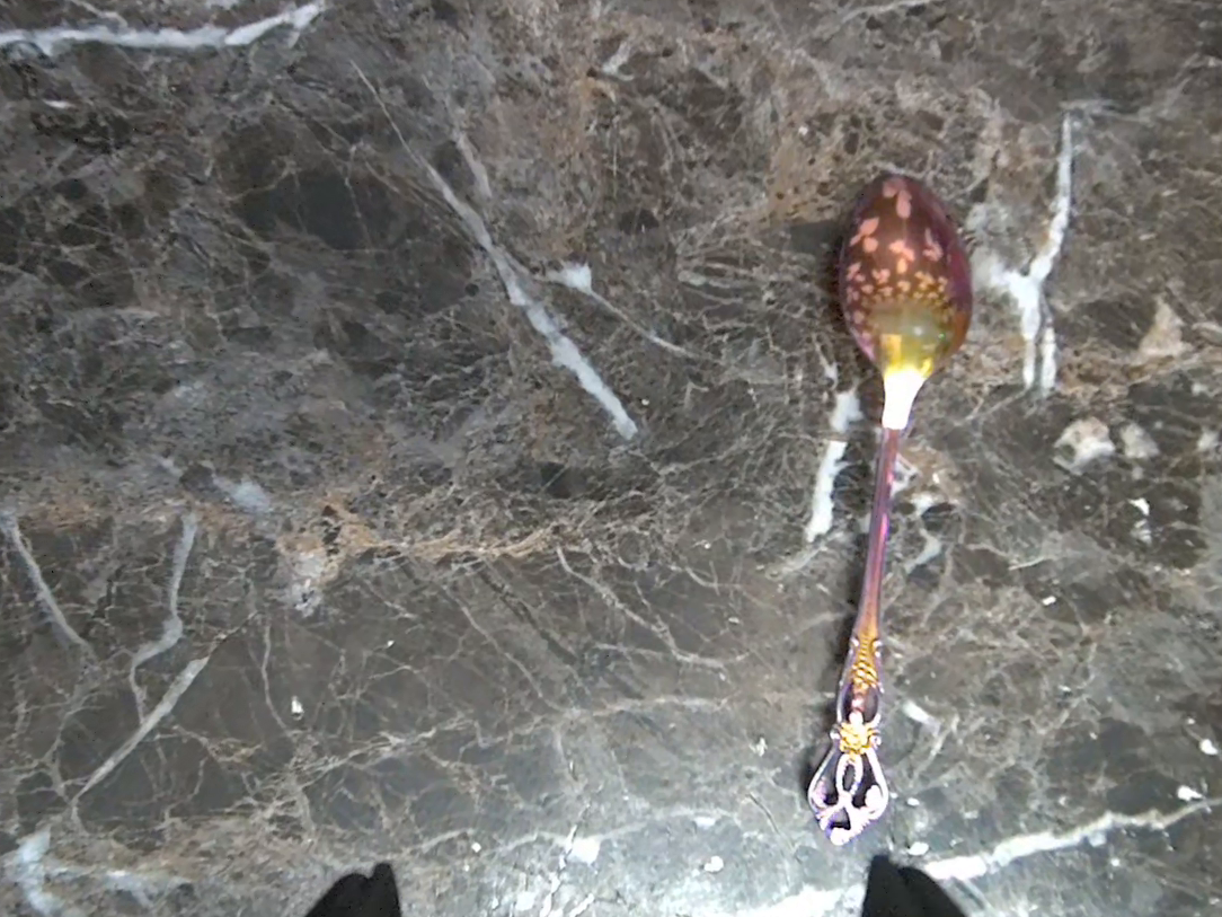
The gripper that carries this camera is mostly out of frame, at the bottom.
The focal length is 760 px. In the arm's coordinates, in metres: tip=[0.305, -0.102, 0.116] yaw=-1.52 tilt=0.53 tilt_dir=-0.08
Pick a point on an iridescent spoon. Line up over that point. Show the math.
Iridescent spoon: pixel (903, 262)
Going straight down, the gripper lands at: (588, 700)
Gap right in the image ≈ 0.079 m
Gap up in the image ≈ 0.105 m
Image right, in the arm's axes = (cos(yaw), sin(yaw)) = (cos(-1.52), sin(-1.52)) = (0.051, -0.999)
Image up, in the arm's axes = (-sin(yaw), cos(yaw)) = (0.999, 0.051)
Move = gap right · image right + gap up · image up = 0.079 · (0.051, -0.999) + 0.105 · (0.999, 0.051) = (0.109, -0.074) m
New position = tip + move = (0.305, -0.102) + (0.109, -0.074) = (0.414, -0.176) m
Distance to move = √(0.109² + (-0.074)²) = 0.132 m
Lined up before moving (within 0.02 m)? 0.132 ≥ 0.02, so no
